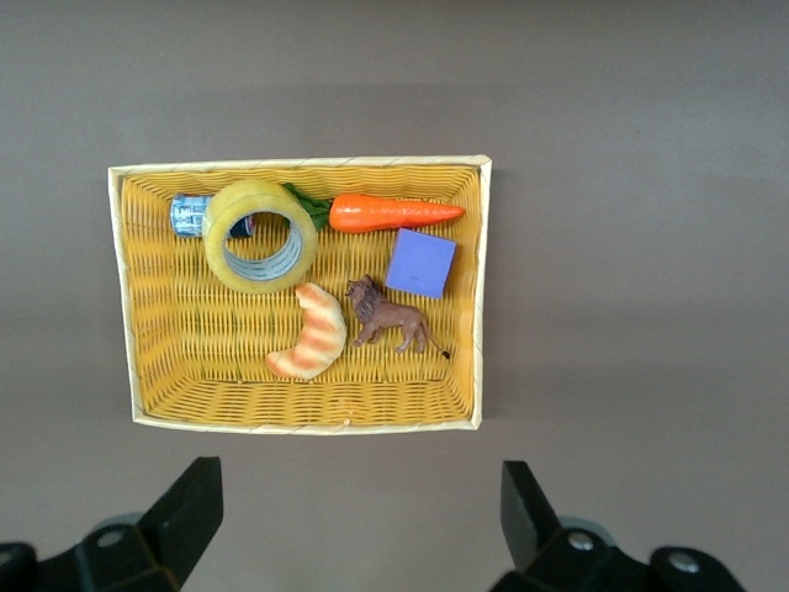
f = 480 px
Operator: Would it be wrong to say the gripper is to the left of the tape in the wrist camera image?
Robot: yes
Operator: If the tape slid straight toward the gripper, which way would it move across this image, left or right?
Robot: right
